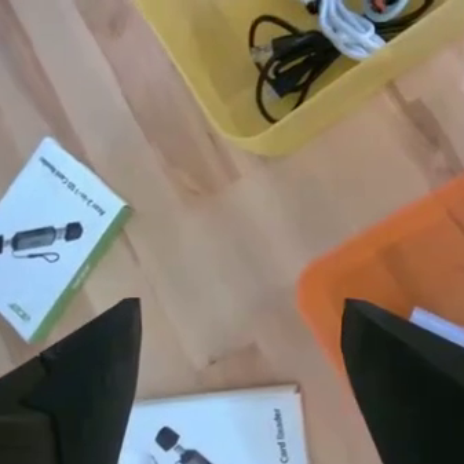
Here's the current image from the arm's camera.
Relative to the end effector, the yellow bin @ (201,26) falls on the left.
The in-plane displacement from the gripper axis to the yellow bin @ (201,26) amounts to 0.014 m to the left and 0.090 m up.
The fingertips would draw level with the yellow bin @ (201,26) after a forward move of 0.242 m.
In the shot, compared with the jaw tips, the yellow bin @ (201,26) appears higher.
